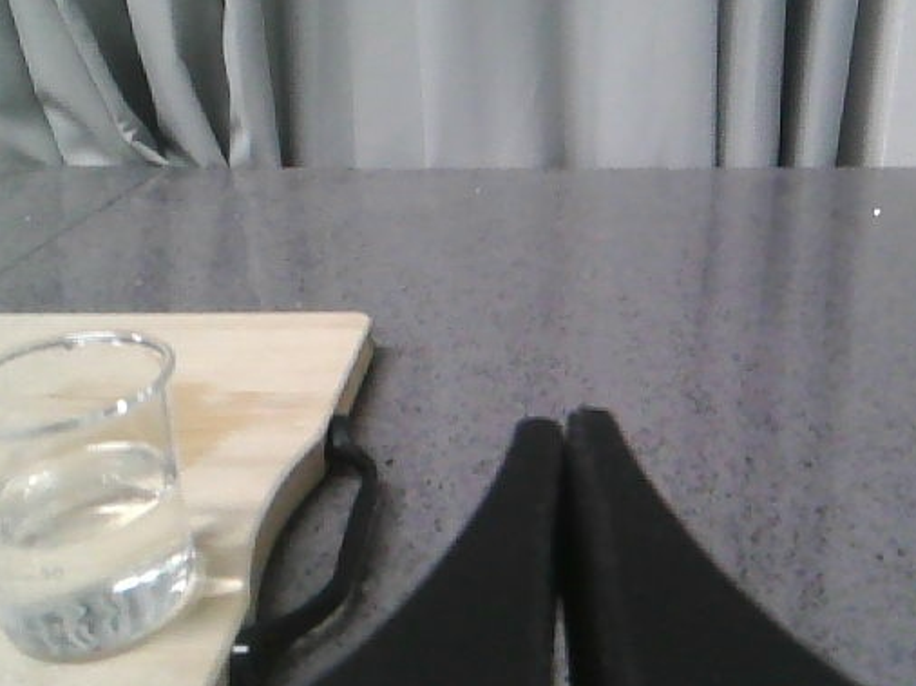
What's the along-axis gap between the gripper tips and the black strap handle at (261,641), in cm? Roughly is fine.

7 centimetres

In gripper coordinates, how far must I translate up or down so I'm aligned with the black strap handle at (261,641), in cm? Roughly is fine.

10 centimetres down

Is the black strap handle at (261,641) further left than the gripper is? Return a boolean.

True

